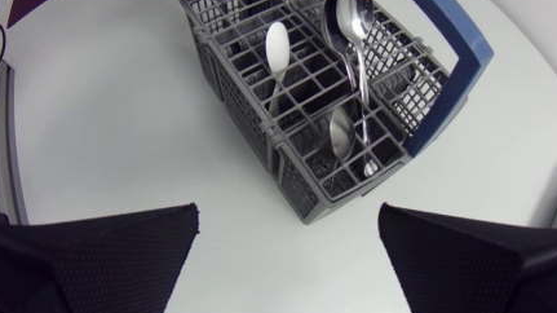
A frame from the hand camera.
The distance from the camera to the spot at pixel (188,141) exceeds that to the spot at pixel (211,308) by 5.7 cm.
The distance between the camera and the spot at pixel (350,241) comes out to 27.3 cm.
The spot at pixel (403,73) is at a depth of 20.0 cm.
Weighing the spot at pixel (446,88) against the spot at pixel (498,8) for camera distance, the nearer is the spot at pixel (446,88).
